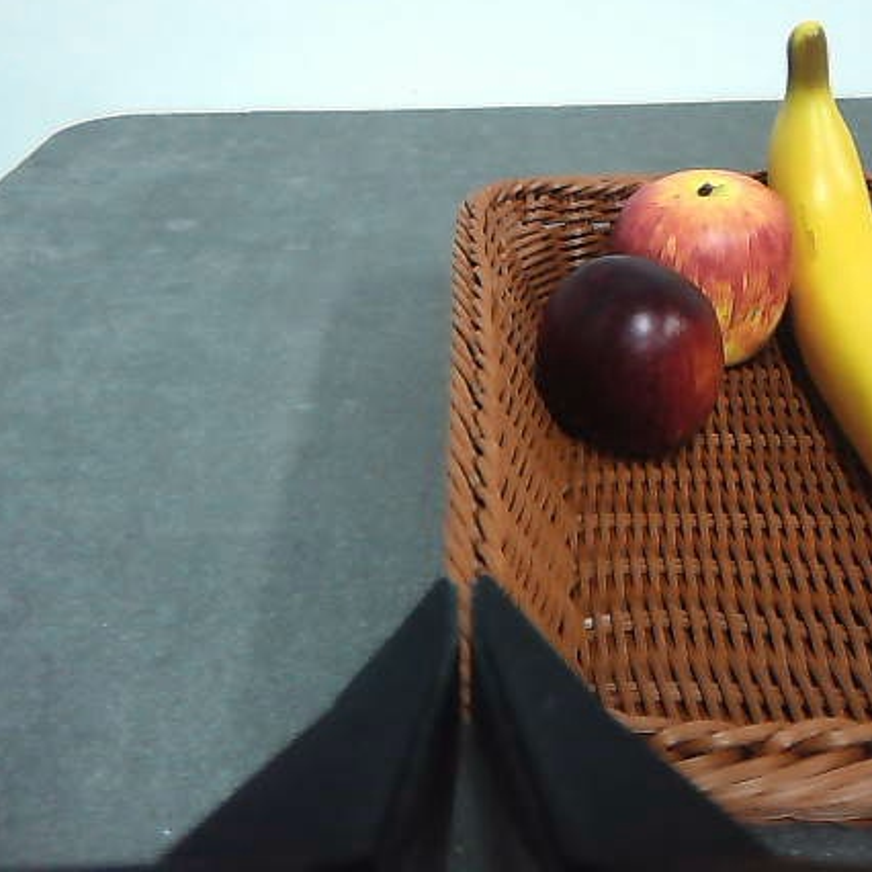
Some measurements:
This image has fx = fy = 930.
(1) Compared with the dark red-purple fruit at (x=629, y=340), is the wicker basket at (x=840, y=656) on the right or the left in the picture?
Solution: Right
(2) At a 1.3 inches opening, is the dark red-purple fruit at (x=629, y=340) too wide for the gripper fingers? Yes or no?
Solution: Yes
(3) is the red-orange apple at (x=717, y=226) down or up from the wicker basket at (x=840, y=656) in the photo? one word answer
Solution: Up
(4) In the image, is the wicker basket at (x=840, y=656) up or down from the dark red-purple fruit at (x=629, y=340)?
Solution: Down
